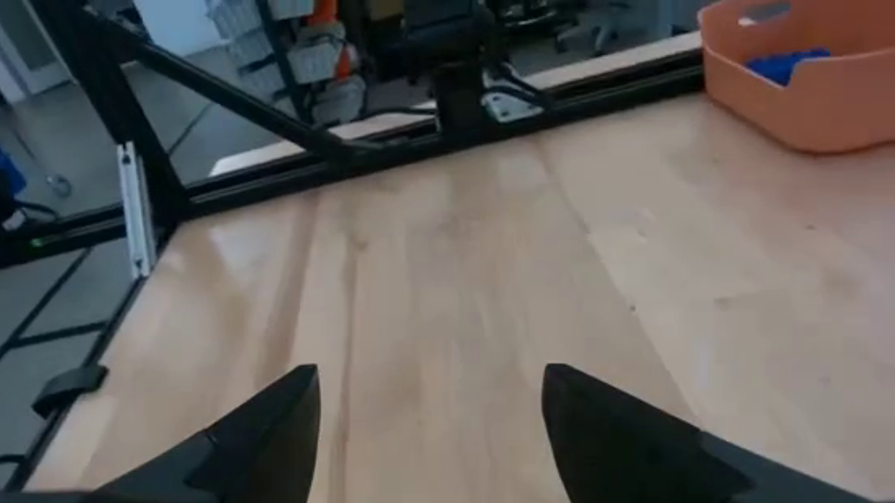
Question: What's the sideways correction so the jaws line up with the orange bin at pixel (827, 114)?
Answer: right by 31.5 centimeters

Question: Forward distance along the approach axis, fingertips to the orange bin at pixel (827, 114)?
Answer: about 30.5 centimeters

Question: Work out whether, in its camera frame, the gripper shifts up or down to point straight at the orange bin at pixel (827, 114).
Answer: up

